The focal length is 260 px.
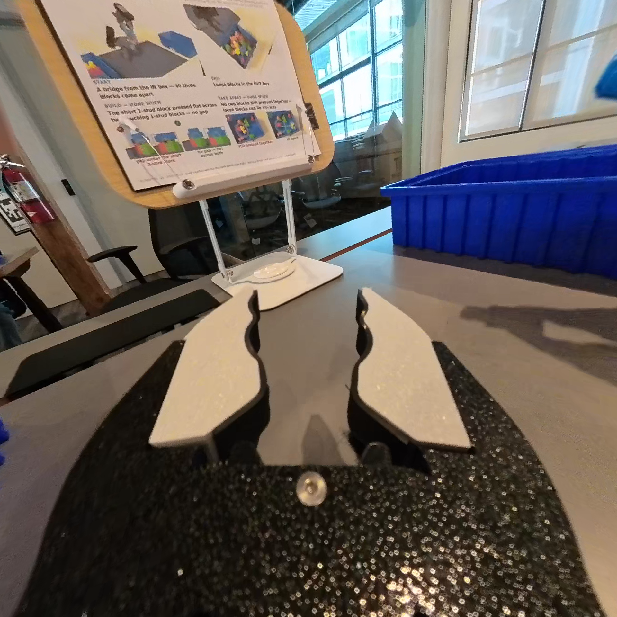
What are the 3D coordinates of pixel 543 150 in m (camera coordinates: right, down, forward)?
(2.688, -1.800, 2.956)

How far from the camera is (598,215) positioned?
10.24 inches

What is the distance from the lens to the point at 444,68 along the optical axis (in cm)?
332.4

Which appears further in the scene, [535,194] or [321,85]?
[321,85]

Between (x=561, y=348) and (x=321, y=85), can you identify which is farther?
(x=321, y=85)

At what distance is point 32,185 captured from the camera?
162.1 centimetres

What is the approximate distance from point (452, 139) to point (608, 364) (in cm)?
454.8

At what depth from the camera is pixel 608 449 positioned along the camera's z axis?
0.471 feet

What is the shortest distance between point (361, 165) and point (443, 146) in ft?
3.821

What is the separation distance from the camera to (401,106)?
11.809 ft

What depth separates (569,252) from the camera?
0.293m

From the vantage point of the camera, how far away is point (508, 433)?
0.209ft

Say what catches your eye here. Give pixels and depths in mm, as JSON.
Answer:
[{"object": "white stand", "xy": [280, 277], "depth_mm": 430}, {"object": "grey table", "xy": [307, 353], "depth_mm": 260}, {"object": "instruction sheet", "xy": [187, 93], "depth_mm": 323}, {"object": "black strip", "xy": [110, 337], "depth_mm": 365}]

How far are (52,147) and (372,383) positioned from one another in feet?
12.719

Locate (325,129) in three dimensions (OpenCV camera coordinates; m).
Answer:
(0.028, -0.302, 0.436)

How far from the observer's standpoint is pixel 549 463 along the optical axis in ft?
0.468

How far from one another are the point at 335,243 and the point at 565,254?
0.362 meters

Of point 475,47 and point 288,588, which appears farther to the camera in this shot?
point 475,47
